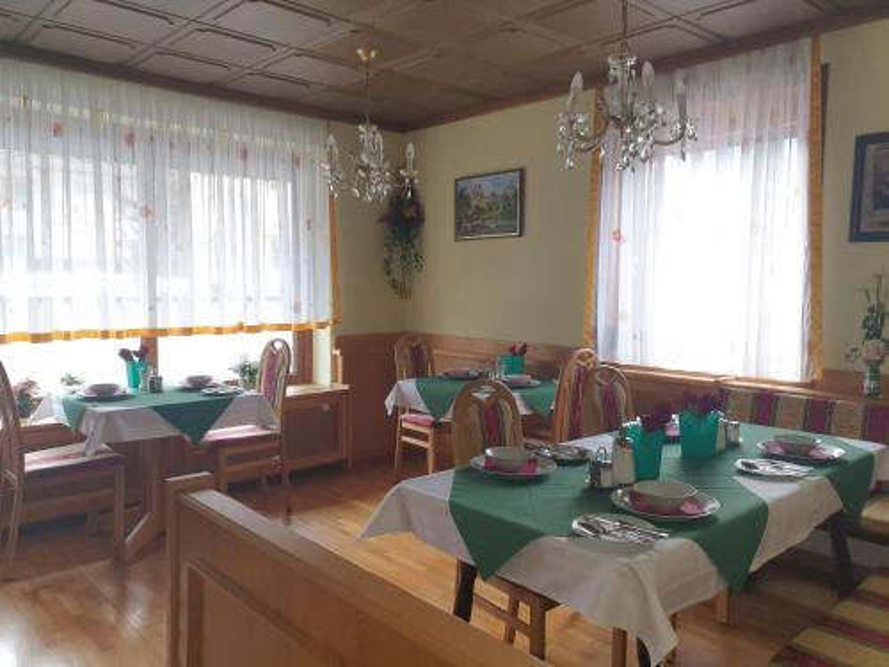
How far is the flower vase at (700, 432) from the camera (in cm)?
241.4
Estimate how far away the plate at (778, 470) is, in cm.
220.1
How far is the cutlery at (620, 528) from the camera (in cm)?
170.8
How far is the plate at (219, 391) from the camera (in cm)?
385.6
